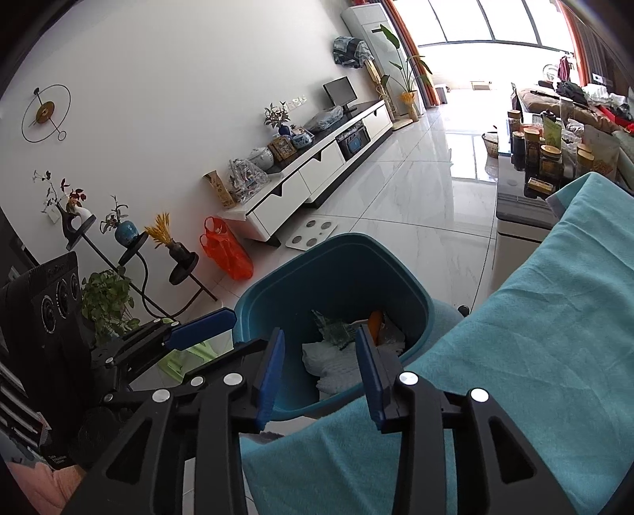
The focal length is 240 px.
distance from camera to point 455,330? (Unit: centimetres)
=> Roughly 12.5 centimetres from the viewpoint.
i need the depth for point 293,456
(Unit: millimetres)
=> About 110 millimetres.
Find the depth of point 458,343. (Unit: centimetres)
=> Around 11.6 centimetres.
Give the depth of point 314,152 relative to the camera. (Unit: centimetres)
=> That's 160.4 centimetres.
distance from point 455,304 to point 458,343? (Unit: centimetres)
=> Around 86.9 centimetres, point to point.
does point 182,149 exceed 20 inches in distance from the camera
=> Yep.
